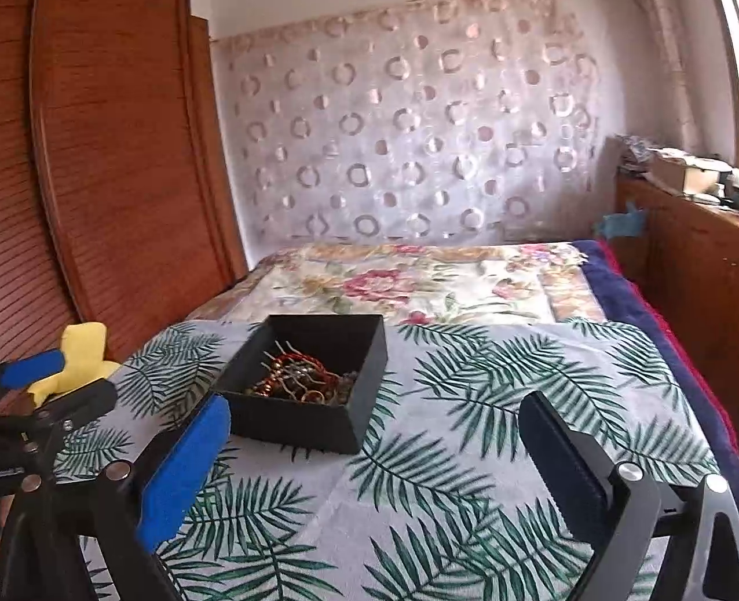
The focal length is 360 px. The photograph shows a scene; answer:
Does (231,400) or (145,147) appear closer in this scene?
(231,400)

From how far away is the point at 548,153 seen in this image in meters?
1.73

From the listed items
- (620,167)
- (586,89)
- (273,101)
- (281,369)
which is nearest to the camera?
(281,369)

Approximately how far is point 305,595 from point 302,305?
3.288 feet

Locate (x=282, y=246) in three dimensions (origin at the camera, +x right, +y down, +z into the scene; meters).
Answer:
(-0.591, -0.366, 2.368)

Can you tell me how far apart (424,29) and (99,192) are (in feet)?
5.96

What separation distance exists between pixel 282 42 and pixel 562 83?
66.37 inches

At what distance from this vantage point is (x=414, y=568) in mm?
171

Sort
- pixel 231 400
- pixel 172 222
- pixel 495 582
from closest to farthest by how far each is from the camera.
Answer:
1. pixel 495 582
2. pixel 231 400
3. pixel 172 222

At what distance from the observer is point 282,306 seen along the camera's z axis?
1123mm

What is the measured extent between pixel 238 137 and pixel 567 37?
7.065ft

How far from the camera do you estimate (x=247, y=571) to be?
17.4cm

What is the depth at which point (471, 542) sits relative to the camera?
0.590 feet

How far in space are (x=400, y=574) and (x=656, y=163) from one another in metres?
1.95

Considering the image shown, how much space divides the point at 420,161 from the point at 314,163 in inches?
25.60

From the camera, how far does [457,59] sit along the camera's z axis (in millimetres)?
1620

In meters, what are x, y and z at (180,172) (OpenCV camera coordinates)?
(-0.698, -0.470, 1.126)

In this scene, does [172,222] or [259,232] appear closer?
[172,222]

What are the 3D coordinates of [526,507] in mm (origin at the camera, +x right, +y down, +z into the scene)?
(104, 139, 193)

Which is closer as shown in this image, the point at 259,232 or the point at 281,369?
the point at 281,369

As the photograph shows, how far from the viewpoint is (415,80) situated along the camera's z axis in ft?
5.69

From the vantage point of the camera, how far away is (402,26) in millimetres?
1590

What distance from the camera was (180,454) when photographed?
3.08 inches
